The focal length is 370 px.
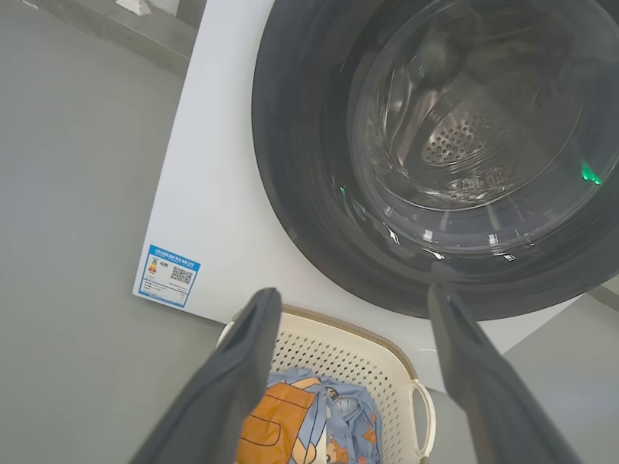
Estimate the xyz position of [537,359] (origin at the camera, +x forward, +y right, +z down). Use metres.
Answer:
(0.937, 0.608, 0.344)

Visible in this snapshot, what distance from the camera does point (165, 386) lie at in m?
0.52

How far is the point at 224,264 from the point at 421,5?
37.1 cm

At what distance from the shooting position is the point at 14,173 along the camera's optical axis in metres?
0.65

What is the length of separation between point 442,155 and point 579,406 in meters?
0.86

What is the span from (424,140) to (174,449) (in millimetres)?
427

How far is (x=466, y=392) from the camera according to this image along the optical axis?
0.08 m

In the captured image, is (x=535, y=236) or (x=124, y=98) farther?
(x=124, y=98)

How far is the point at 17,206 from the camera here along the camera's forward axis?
617 mm

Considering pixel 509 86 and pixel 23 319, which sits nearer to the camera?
pixel 509 86

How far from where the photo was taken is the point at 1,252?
21.90 inches

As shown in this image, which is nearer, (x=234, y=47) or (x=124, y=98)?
(x=234, y=47)

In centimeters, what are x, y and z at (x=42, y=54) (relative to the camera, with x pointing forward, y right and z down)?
(91.6, -60.0, -40.2)

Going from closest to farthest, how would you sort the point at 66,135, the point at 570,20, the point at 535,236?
the point at 570,20 → the point at 535,236 → the point at 66,135

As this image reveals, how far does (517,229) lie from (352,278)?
21.9 centimetres

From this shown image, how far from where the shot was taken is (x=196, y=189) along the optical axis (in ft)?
1.46

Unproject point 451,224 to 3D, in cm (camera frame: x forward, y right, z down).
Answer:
(47.5, 18.5, -0.9)

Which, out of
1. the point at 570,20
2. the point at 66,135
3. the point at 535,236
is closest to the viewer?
the point at 570,20

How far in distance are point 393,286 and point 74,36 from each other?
1.07 meters

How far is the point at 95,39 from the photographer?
3.389ft

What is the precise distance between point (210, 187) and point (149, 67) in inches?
31.77

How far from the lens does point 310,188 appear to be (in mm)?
402

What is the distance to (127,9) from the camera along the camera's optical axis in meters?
1.01
